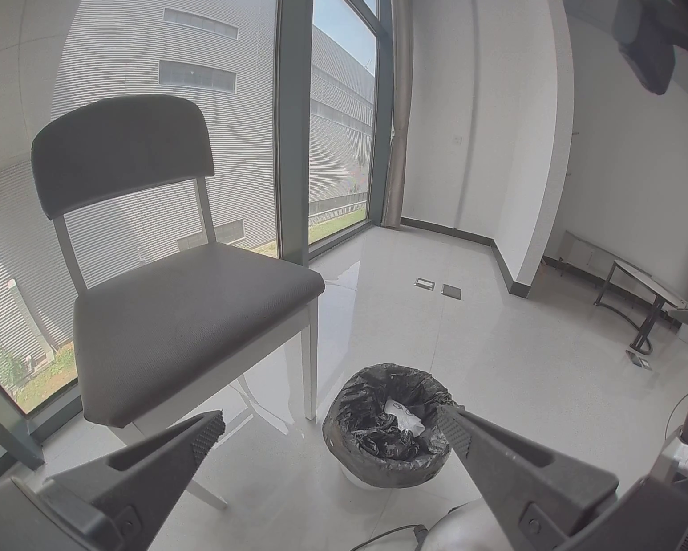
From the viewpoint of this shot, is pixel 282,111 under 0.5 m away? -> No.
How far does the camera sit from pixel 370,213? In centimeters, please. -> 258.8 cm.
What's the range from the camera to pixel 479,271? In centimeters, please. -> 170.6 cm.
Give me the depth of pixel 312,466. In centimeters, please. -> 44.2 cm.
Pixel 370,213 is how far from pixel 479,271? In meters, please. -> 1.345 m.
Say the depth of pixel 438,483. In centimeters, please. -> 41.4 cm.
